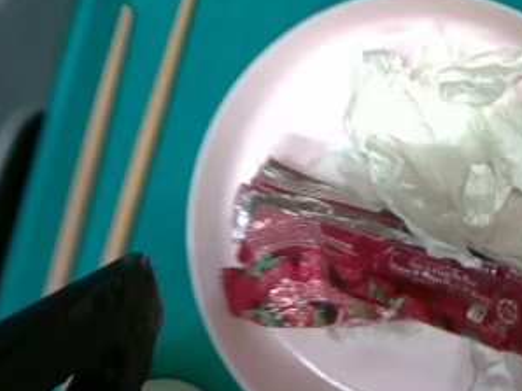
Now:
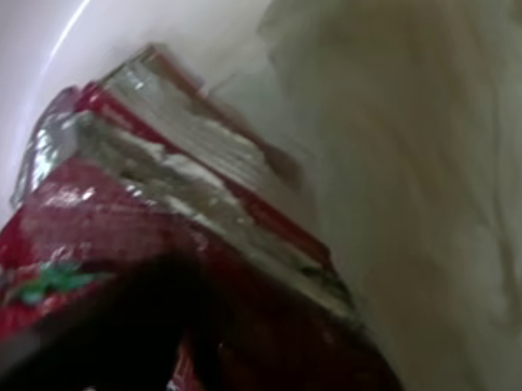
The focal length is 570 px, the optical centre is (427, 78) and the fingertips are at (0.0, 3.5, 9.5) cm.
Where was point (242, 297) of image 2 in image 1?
[341, 235]
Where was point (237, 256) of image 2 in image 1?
[332, 222]
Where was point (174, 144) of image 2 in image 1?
[294, 193]
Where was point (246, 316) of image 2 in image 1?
[343, 244]
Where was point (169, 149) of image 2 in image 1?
[293, 195]
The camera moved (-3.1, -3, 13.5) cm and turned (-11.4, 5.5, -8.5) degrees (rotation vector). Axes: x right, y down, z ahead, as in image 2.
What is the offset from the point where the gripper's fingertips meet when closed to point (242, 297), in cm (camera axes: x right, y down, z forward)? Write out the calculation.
Same point in image 1: (341, 235)
Lens distortion: small
Corrected for the turn = (341, 235) rotated by (11.4, -5.5, 8.5) degrees = (274, 102)
Parallax in y = 102 - 297 = -195 px
Pixels from centre = 102 - 78 = 24 px
Depth = (focal length × move down - pixels from centre × move ahead) / parallax = (570 × (-3) - 24 × 13.5) / (-195) = (-1710 - 324) / (-195) = -2034 / (-195) = 10.4 cm
Right of the camera = (x - centre x) × depth / focal length = (242 - 427) × 10.4 / 570 = -3.4 cm
Down from the camera = (y - centre y) × depth / focal length = (297 - 78) × 10.4 / 570 = 4.0 cm
From the fingertips = (right, down, depth) - fingertips = (-3.4, 4.0, 10.4) - (0.0, 3.5, 9.5) = (-3.4, 0.5, 0.9) cm
Would closing now pinch that exact spot? maybe
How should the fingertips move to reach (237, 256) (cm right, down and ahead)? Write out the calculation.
Same point in image 1: (332, 222)
Lens distortion: small
Corrected for the turn = (332, 222) rotated by (11.4, -5.5, 8.5) degrees = (266, 88)
Parallax in y = 88 - 256 = -168 px
Pixels from centre = 88 - 78 = 10 px
Depth = (focal length × move down - pixels from centre × move ahead) / parallax = (570 × (-3) - 10 × 13.5) / (-168) = (-1710 - 135) / (-168) = -1845 / (-168) = 11.0 cm
Right of the camera = (x - centre x) × depth / focal length = (237 - 427) × 11.0 / 570 = -3.7 cm
Down from the camera = (y - centre y) × depth / focal length = (256 - 78) × 11.0 / 570 = 3.4 cm
From the fingertips = (right, down, depth) - fingertips = (-3.7, 3.4, 11.0) - (0.0, 3.5, 9.5) = (-3.7, -0.1, 1.5) cm
Would closing now pinch that exact spot? maybe
